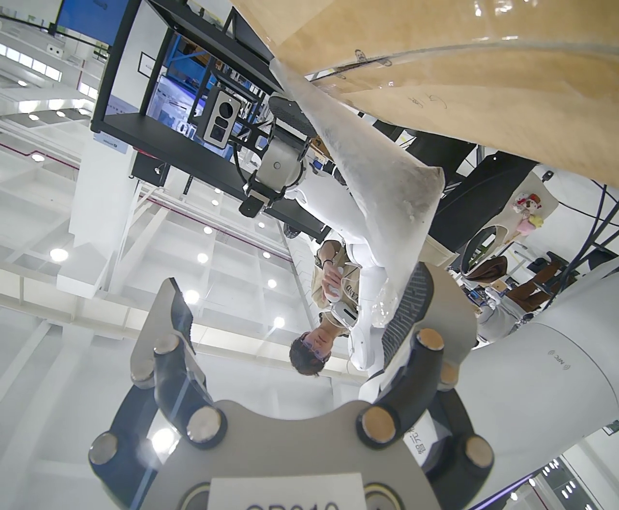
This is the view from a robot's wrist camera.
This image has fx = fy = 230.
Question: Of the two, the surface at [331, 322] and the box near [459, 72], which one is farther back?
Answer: the surface at [331, 322]

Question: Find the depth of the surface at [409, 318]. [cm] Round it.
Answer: 9 centimeters

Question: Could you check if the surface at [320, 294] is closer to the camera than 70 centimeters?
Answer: nope

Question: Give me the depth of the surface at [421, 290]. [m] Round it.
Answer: 0.09 meters

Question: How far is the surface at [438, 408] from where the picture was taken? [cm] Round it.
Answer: 7 centimeters

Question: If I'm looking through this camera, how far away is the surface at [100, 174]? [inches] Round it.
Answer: 117 inches

